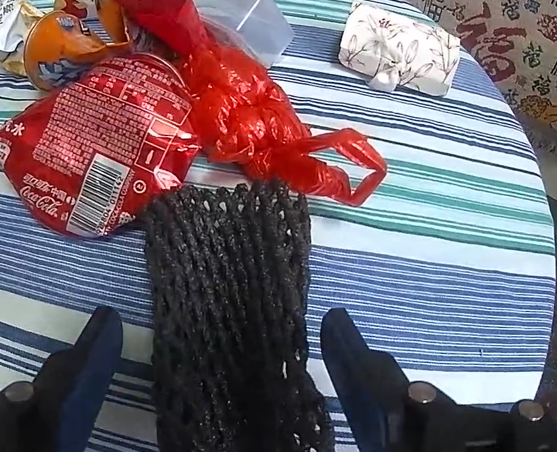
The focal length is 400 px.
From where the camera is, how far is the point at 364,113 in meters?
0.238

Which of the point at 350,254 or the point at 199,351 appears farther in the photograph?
the point at 350,254

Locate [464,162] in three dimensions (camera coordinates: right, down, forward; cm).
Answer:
(11.7, -3.7, 22.6)

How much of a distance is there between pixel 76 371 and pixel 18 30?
0.244 meters

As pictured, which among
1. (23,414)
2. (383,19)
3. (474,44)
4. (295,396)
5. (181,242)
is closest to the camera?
(23,414)

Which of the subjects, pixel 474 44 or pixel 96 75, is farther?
pixel 474 44

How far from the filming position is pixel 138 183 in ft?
0.521

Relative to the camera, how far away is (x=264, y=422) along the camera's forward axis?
0.367 feet

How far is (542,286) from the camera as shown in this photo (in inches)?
7.28

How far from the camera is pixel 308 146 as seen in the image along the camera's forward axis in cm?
17.4

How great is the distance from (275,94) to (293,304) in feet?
0.360

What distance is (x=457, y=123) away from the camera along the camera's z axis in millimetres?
247

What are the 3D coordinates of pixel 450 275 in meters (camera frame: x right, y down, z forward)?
(0.085, 0.025, 0.182)

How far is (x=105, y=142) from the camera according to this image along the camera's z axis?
0.515ft

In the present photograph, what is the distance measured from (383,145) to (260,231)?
11.7 centimetres

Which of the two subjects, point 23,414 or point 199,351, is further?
point 199,351

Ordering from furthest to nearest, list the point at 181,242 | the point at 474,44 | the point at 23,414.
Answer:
the point at 474,44, the point at 181,242, the point at 23,414

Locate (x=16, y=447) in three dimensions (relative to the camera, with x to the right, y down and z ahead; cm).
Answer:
(-4.6, 4.2, 5.2)

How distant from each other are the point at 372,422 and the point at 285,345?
0.050 m

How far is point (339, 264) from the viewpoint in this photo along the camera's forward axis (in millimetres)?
179

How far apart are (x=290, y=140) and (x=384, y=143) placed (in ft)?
0.232

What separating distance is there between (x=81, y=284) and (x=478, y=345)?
183mm

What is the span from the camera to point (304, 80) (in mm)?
250
